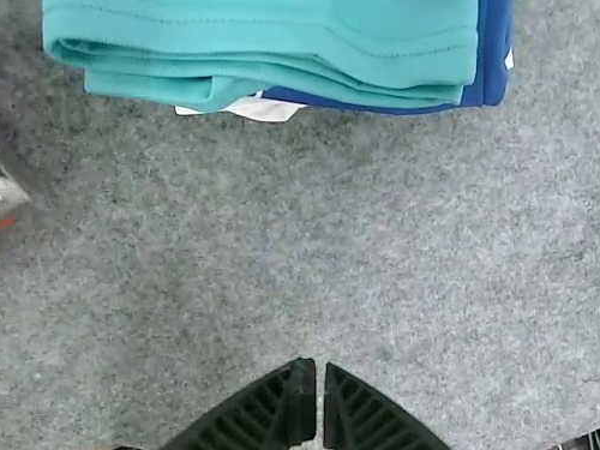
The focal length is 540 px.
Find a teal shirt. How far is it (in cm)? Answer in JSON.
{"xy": [271, 40], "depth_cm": 17.6}
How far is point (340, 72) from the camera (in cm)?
18.7
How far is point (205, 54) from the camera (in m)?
0.176
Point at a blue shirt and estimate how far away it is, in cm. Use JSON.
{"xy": [495, 47], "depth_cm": 19.4}
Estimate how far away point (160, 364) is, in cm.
25.3
